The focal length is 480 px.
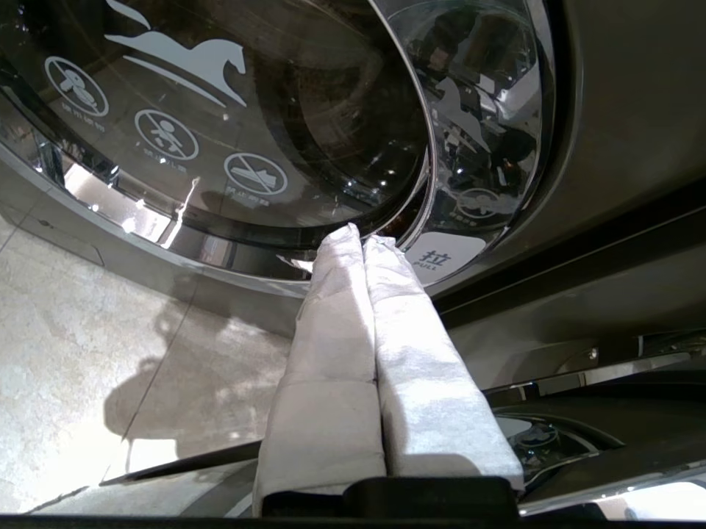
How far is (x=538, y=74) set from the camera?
241mm

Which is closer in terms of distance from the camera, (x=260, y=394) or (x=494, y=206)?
(x=494, y=206)

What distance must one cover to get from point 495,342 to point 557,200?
0.34 meters

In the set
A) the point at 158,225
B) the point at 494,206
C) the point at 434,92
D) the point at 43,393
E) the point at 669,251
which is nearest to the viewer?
the point at 434,92

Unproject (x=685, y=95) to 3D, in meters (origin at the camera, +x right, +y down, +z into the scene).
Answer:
(0.154, -0.079, 0.236)

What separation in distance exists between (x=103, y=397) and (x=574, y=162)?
0.81m

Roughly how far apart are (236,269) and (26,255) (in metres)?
0.56

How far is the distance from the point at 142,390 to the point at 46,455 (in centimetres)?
17.4

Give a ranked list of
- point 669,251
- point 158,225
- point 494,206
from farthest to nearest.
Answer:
1. point 158,225
2. point 669,251
3. point 494,206

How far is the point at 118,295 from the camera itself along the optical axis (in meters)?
0.85

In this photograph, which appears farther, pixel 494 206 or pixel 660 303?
pixel 660 303

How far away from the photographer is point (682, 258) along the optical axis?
38.1cm

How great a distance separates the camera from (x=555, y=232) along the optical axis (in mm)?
366

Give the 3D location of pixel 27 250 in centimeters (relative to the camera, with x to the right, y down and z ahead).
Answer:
(-59.2, -2.5, 81.9)

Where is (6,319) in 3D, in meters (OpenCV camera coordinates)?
(-0.601, 0.094, 0.774)

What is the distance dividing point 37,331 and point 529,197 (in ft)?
2.71

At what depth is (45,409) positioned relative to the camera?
753 millimetres

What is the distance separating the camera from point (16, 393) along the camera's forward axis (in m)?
0.75

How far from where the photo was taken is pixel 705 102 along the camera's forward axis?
23.7 cm

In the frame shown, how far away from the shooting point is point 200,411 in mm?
839

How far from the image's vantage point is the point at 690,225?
370mm

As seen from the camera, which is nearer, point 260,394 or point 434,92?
point 434,92

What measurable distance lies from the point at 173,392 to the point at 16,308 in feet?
1.01
